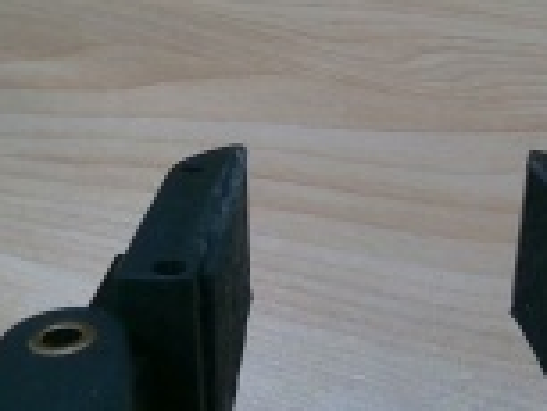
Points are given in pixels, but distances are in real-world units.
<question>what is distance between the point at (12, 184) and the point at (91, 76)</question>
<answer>~4.7cm</answer>
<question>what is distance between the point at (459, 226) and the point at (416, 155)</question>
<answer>~2.7cm</answer>
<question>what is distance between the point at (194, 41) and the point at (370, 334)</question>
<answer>~12.0cm</answer>
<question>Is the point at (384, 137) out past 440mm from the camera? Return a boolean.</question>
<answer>false</answer>
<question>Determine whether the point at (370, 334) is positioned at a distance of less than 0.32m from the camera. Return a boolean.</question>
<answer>true</answer>
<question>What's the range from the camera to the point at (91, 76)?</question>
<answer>~23.5cm</answer>
